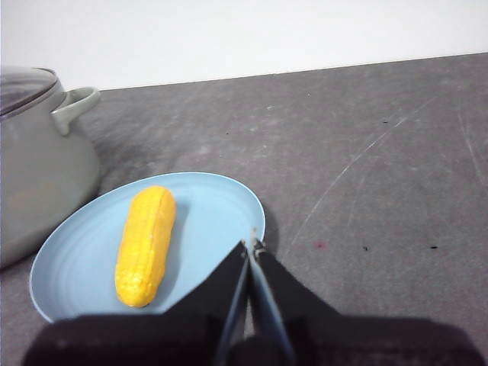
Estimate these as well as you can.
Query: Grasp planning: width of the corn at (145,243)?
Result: 3.8cm.
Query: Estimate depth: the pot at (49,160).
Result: 32.1cm.
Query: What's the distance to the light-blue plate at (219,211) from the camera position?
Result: 35.3cm.
